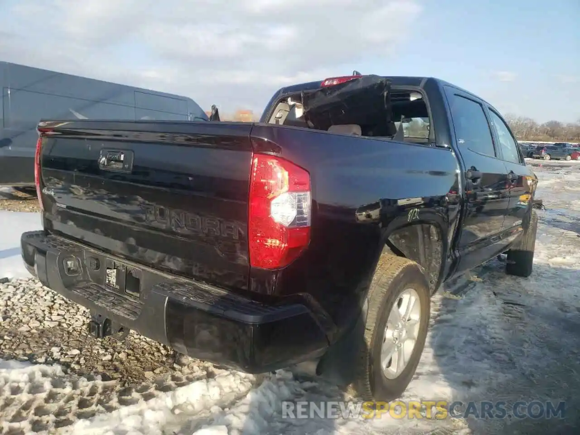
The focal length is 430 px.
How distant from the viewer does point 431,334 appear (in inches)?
138

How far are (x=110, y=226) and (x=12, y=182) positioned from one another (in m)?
6.51

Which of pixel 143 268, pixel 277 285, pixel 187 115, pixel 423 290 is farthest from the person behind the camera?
pixel 187 115

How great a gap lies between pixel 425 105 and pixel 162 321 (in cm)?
266

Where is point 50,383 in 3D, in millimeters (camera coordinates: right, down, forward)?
(-1374, 951, 2471)

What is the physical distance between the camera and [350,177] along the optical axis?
6.51ft

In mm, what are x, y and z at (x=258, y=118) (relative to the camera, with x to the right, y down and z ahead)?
(-345, -1100, 4793)

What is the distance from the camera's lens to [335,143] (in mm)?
1957

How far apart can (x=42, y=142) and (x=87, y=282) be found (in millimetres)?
1018

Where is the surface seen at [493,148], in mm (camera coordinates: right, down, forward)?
(1889, -641, 4000)

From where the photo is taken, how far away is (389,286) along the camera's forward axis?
2307mm

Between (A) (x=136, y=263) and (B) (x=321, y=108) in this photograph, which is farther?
(B) (x=321, y=108)

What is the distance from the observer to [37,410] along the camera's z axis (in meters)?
2.24

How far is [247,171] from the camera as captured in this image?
1.77m

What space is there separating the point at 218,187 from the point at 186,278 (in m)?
0.49

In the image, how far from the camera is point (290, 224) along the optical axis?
1.76 meters

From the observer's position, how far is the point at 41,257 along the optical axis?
249cm

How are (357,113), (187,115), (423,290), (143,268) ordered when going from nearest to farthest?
(143,268) < (423,290) < (357,113) < (187,115)

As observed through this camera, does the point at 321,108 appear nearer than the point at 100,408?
No

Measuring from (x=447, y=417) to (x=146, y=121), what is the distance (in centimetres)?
231

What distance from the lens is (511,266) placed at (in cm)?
530

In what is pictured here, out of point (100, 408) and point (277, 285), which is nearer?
point (277, 285)

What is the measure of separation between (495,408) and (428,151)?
1610 millimetres
